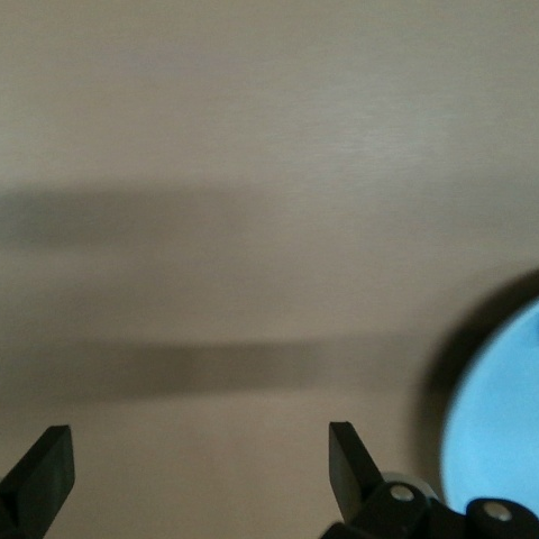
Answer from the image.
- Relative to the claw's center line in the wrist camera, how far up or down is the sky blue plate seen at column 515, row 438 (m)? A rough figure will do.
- Should be 0.05 metres down.
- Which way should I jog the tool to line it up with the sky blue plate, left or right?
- Right, no doubt.
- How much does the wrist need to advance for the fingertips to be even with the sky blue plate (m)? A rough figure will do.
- Close to 0.08 metres.
